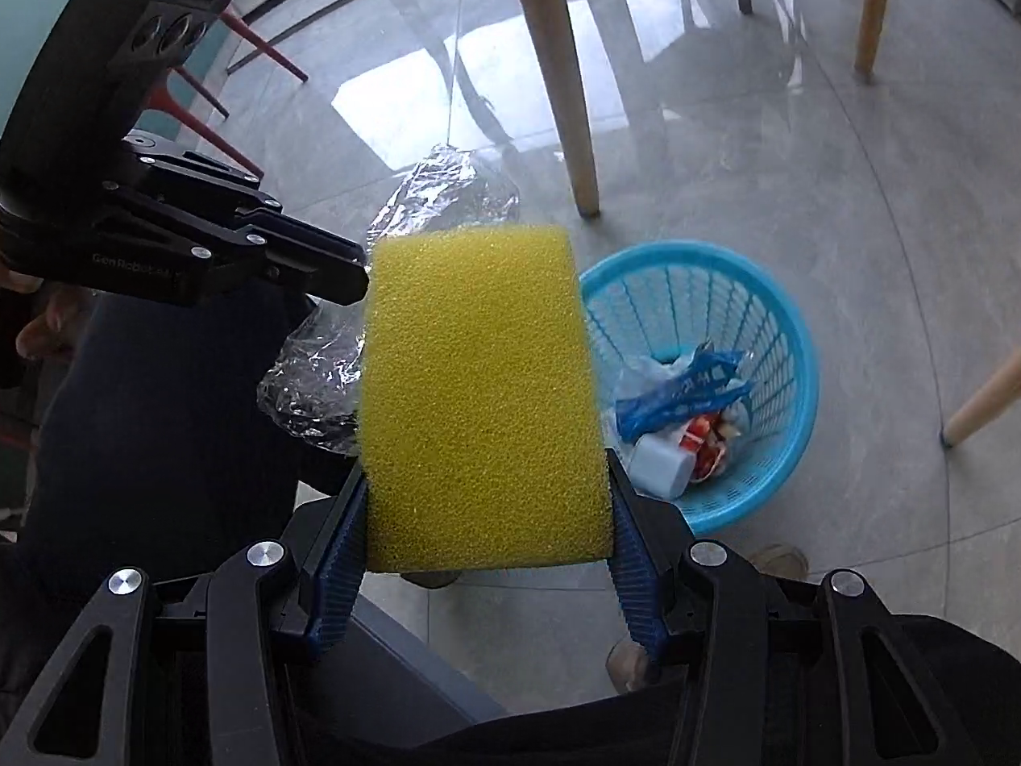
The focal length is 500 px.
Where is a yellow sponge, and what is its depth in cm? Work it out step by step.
Location: (482, 454)
Opposite edges: (360, 406), (595, 390)
Size in pixels = sqrt((595 - 360)**2 + (406 - 390)**2) = 236 px
Actual size ~ 5.2 cm
Distance from the camera = focal length * actual size / size in pixels = 500 * 5.2 / 236 = 11.0 cm
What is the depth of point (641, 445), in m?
0.517
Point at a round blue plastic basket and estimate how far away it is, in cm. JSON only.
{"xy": [661, 297], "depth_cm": 51.1}
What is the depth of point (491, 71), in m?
0.998
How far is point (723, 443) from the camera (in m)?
0.505
